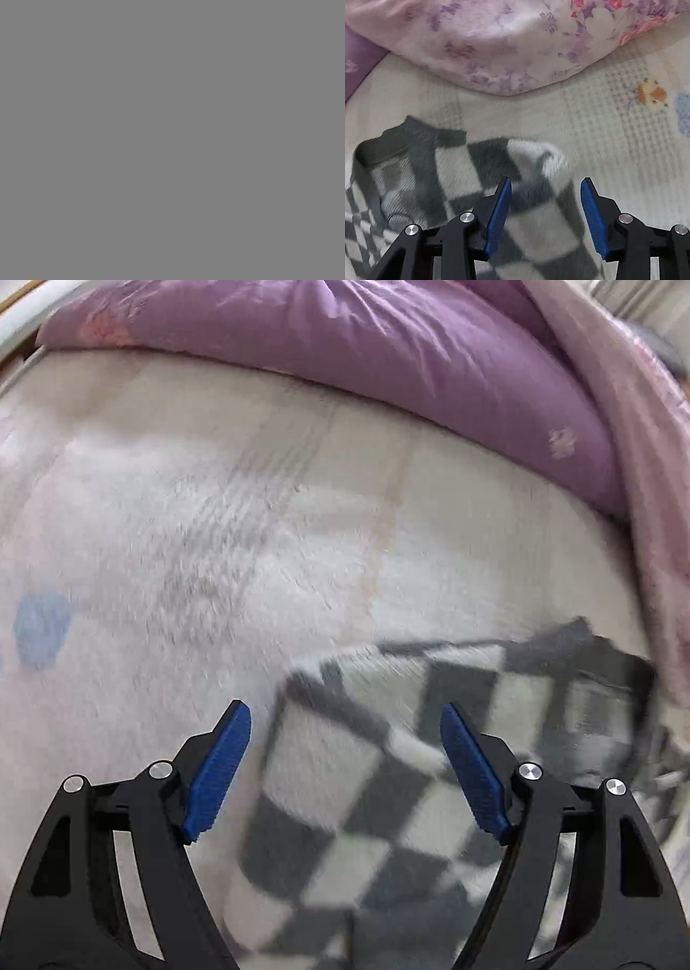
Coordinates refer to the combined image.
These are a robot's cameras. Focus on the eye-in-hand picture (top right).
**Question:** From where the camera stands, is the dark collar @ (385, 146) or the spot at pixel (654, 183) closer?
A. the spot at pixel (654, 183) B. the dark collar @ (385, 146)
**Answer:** A

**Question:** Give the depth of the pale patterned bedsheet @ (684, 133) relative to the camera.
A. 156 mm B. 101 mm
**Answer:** A

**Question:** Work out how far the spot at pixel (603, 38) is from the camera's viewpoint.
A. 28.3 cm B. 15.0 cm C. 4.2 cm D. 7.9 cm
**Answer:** B

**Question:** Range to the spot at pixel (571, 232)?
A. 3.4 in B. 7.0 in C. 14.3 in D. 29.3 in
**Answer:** B

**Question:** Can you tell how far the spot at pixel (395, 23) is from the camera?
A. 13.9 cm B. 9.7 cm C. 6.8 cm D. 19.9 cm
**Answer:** D

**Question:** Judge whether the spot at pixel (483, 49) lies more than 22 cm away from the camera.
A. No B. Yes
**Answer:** A

